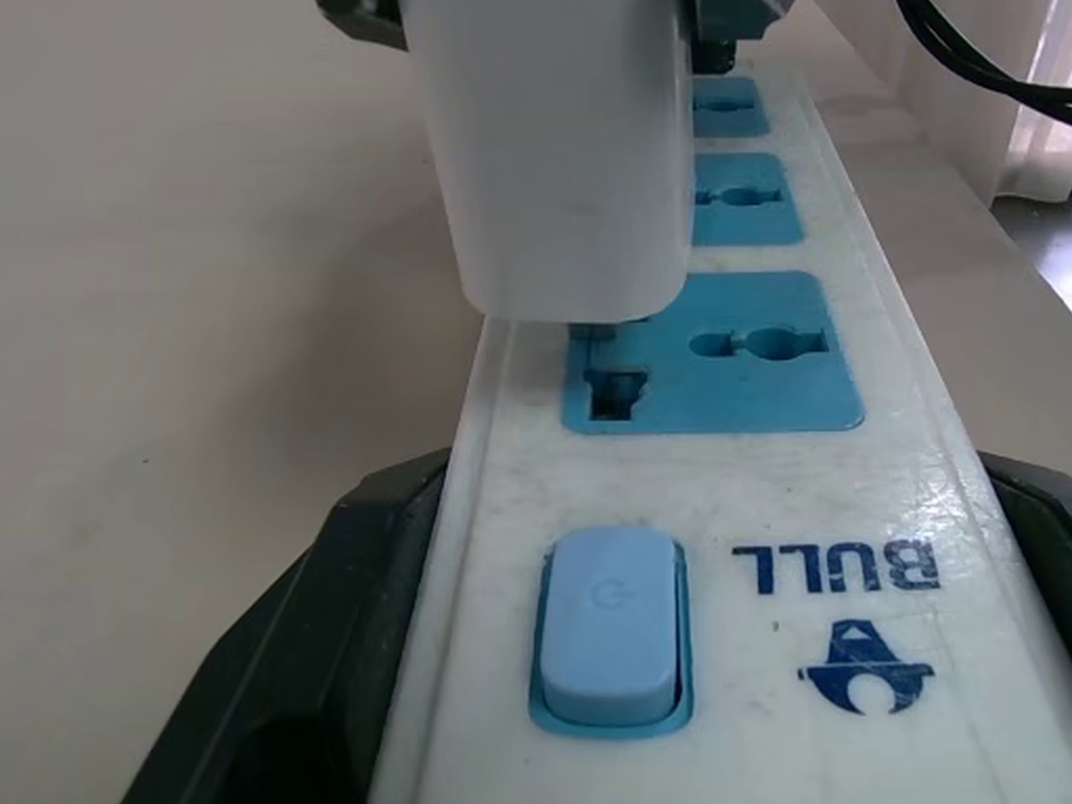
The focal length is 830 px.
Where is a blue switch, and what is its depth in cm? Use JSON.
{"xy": [608, 656], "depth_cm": 6.7}
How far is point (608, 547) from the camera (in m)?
0.075
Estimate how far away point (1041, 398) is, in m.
0.154
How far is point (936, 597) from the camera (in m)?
0.073
